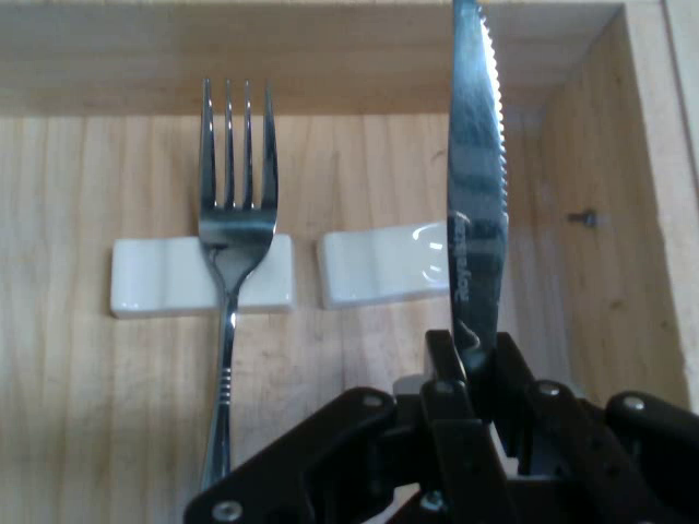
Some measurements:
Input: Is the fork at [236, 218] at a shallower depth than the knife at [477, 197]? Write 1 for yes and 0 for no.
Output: 0
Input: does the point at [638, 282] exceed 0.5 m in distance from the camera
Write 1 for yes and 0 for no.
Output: 0
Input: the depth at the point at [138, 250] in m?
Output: 0.274 m
